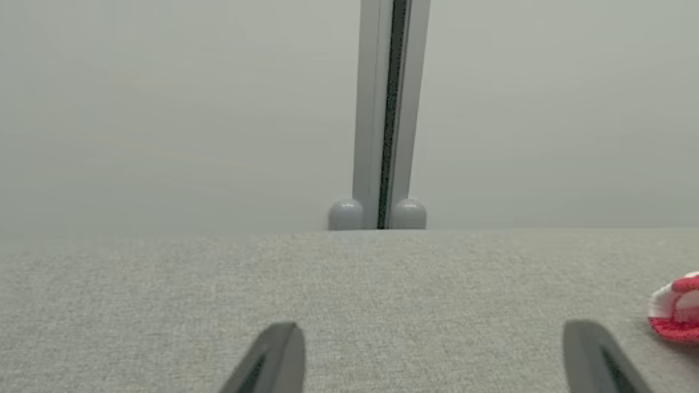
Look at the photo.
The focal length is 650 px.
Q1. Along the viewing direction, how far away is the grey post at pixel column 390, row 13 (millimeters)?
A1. 664 millimeters

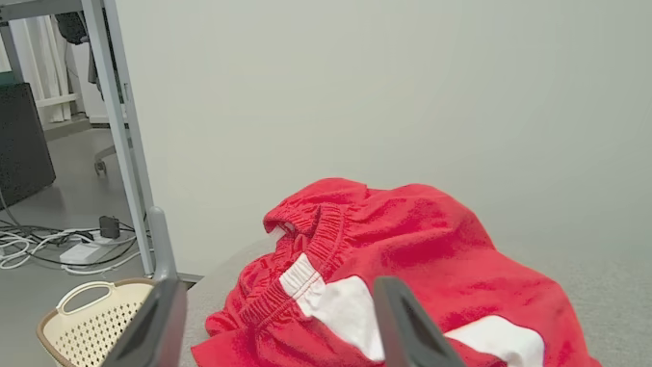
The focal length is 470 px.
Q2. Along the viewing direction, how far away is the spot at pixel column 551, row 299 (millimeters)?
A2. 281 millimeters

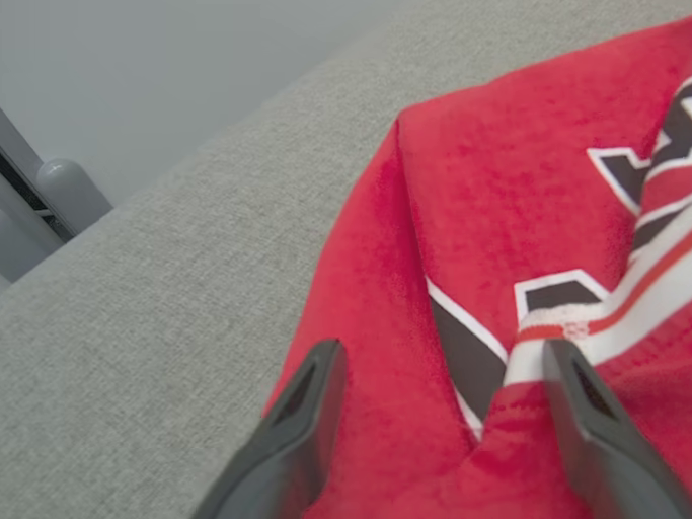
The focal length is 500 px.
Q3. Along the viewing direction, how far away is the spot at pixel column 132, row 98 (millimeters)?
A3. 518 millimeters

